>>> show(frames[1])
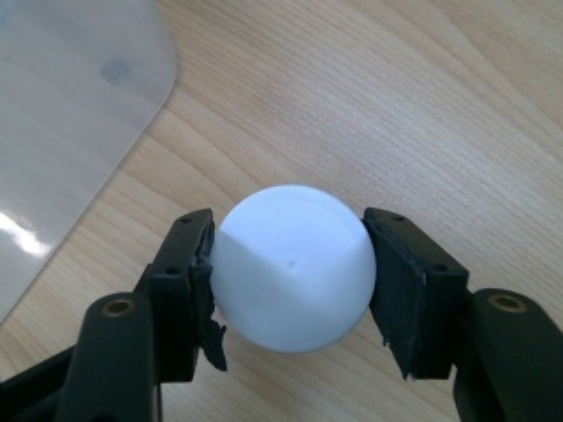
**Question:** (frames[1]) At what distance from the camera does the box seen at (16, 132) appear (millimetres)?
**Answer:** 160 mm

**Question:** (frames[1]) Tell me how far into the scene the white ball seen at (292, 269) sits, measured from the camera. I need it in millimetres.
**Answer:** 86 mm

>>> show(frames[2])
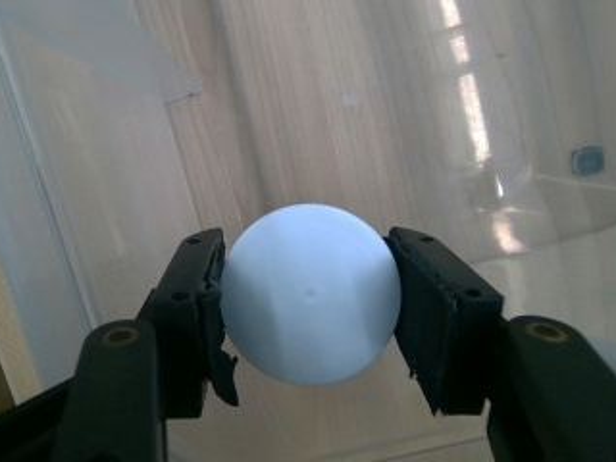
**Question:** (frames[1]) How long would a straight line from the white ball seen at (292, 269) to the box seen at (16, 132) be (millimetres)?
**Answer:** 149 mm

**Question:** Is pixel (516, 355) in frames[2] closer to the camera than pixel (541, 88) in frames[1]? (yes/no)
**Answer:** yes

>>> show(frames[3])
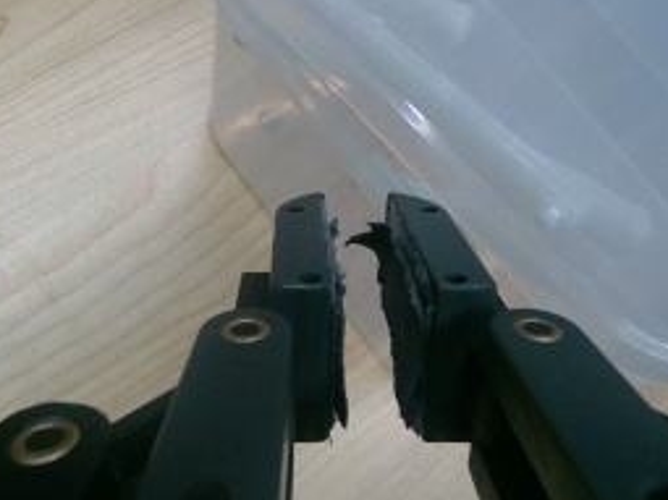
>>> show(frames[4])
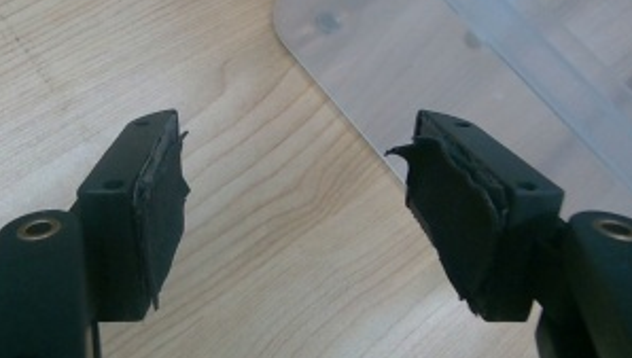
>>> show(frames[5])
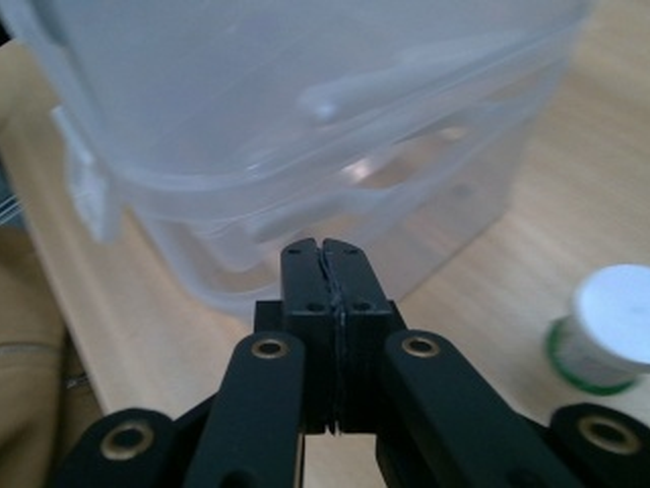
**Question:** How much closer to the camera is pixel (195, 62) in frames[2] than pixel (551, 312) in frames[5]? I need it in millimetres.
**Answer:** 81 mm

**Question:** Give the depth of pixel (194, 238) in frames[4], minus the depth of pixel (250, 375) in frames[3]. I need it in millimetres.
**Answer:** 113 mm

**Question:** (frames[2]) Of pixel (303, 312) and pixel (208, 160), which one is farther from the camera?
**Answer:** pixel (208, 160)

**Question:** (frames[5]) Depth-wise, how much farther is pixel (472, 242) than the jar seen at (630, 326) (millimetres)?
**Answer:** 87 mm

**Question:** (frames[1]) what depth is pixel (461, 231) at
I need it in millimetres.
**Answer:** 161 mm

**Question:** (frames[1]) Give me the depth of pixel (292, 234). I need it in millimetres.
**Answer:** 88 mm

